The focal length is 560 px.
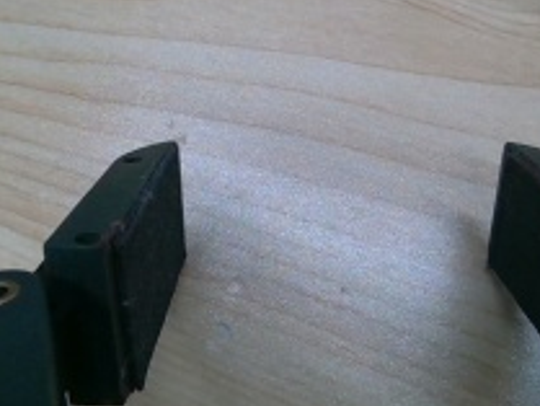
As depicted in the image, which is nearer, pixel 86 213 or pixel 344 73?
pixel 86 213

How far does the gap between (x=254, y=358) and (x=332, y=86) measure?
0.065 metres

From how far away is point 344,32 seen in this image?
14.0 cm

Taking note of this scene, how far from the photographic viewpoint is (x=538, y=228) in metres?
0.082

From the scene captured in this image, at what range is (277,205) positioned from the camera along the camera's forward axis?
12.1cm

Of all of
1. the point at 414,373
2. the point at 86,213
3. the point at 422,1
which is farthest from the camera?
the point at 422,1

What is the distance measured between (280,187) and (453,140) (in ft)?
0.136

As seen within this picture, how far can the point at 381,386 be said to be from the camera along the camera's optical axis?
10.6cm

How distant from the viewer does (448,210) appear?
0.120m

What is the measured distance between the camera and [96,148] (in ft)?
0.422

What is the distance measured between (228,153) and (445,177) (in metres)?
0.049

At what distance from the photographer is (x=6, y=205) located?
123 millimetres

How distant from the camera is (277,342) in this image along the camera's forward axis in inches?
4.32

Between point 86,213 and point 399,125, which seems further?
point 399,125

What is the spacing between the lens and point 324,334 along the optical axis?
0.110 m

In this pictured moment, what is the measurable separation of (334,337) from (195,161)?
0.160ft

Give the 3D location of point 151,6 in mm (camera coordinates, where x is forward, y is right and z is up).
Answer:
(146, -31, 52)

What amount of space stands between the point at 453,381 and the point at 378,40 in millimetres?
82

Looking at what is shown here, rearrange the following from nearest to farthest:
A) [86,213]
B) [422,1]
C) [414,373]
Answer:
1. [86,213]
2. [414,373]
3. [422,1]

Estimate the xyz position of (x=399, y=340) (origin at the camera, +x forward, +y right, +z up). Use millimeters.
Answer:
(109, 25, -26)

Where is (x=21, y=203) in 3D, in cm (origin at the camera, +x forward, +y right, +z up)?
(12.3, -5.3, 0.0)

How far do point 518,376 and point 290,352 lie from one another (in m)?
0.043

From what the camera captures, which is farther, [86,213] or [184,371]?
[184,371]
